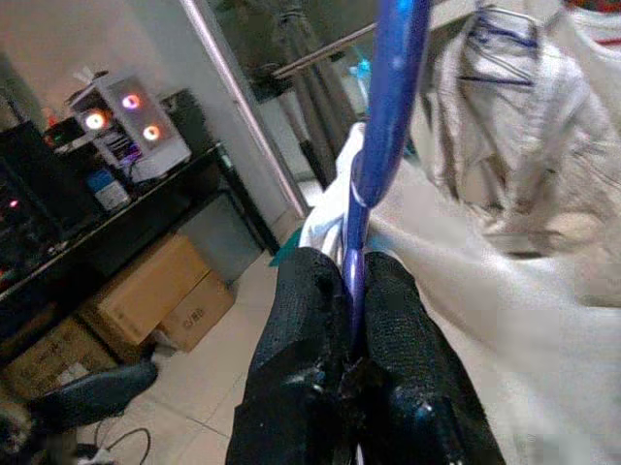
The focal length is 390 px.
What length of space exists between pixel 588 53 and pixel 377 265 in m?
0.631

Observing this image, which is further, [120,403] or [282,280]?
[120,403]

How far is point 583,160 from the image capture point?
1.694 ft

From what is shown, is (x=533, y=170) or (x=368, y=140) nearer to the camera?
(x=368, y=140)

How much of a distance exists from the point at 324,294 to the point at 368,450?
0.027 m

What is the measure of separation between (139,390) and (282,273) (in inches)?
7.78

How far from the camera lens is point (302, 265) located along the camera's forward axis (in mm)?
81

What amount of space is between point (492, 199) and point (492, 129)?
0.130 metres

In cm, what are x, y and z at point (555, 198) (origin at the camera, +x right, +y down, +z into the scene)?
(38.9, -5.0, 59.9)

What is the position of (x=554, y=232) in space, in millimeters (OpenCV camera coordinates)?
(415, 5, 643)

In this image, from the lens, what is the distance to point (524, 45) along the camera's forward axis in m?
0.532

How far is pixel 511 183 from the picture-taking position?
616 mm

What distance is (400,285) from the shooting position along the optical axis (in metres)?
0.079

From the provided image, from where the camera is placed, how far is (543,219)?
25.45 inches

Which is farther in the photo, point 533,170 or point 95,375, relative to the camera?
point 533,170

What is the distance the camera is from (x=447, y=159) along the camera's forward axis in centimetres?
79.1

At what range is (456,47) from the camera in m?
0.633

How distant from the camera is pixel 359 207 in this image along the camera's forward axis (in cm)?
7.3

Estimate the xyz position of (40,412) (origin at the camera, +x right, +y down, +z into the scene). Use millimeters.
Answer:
(-150, 102, 218)

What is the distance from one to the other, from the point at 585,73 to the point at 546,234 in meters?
0.264

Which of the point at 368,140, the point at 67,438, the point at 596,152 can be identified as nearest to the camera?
the point at 368,140

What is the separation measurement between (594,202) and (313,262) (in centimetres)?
61.1

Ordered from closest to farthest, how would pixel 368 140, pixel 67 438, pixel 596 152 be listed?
pixel 368 140, pixel 67 438, pixel 596 152
